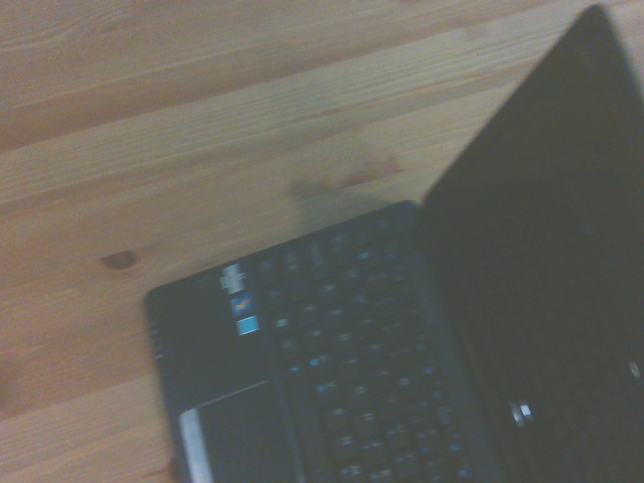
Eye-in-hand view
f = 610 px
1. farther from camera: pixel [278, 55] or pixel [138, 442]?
The farther one is pixel [278, 55].
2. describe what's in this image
A blurry view of an open, dark laptop with a few stickers by its keyboard, sitting on a light wooden surface.
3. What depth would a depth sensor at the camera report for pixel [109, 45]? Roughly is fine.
Looks like 48 centimetres.
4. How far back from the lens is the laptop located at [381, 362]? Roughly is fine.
40 centimetres.
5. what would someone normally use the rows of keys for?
They're for typing text and entering commands.
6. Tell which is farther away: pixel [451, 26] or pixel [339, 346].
Probably pixel [451, 26].
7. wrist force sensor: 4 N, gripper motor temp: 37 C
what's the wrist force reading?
The wrist force reads 4 N.
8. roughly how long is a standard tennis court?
A tennis court is about 23.8 m long.
